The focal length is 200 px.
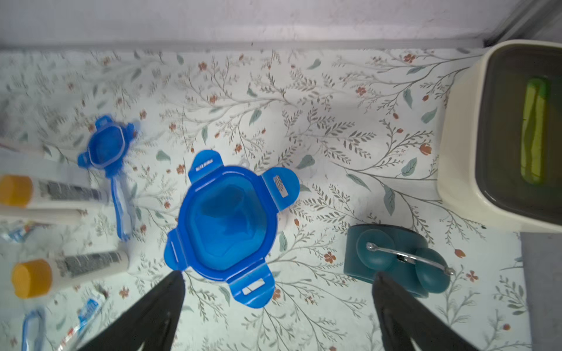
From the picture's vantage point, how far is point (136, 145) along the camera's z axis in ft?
1.228

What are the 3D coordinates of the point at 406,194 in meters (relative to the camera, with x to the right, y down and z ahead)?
(0.181, 0.030, 0.279)

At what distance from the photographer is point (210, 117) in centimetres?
36.2

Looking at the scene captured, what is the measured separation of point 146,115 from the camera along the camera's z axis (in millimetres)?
386

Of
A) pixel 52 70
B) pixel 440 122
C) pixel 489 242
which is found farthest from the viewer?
pixel 52 70

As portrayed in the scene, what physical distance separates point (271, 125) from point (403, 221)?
0.241 metres

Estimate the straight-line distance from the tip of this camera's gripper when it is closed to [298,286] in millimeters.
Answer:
213

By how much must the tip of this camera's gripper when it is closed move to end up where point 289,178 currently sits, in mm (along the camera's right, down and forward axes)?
(8, -46, 69)

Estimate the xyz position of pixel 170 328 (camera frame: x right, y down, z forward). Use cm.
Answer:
(-4.7, 6.3, 8.4)

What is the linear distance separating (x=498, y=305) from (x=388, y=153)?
0.695 ft

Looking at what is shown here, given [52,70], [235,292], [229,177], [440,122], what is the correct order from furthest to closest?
[52,70]
[440,122]
[229,177]
[235,292]

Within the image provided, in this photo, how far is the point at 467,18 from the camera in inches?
12.68

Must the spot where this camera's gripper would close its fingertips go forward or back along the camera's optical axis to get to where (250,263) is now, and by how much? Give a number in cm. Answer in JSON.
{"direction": "forward", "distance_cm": 5.5}

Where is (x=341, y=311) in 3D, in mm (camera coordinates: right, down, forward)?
(85, 176, 265)

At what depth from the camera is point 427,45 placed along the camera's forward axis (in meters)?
0.332

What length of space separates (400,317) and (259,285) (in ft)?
0.326

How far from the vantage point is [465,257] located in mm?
251

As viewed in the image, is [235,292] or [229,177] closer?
[235,292]

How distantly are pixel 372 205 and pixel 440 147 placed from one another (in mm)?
121

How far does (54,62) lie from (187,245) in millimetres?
627

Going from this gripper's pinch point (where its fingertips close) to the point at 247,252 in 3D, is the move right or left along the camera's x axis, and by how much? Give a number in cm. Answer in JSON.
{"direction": "left", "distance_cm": 2.5}

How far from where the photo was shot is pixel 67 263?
248mm

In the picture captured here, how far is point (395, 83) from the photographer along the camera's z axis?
0.318 meters

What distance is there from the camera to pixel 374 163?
0.295 meters

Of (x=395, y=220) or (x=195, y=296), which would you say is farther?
(x=195, y=296)

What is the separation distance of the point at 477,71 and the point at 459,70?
0.086 meters

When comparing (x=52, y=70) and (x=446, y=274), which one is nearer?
(x=446, y=274)
